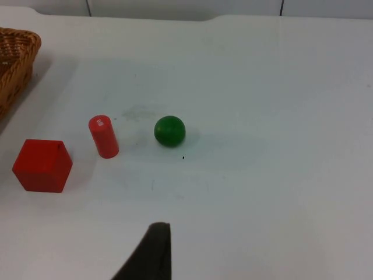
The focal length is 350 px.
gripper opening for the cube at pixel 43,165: 3 inches
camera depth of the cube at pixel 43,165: 17 inches
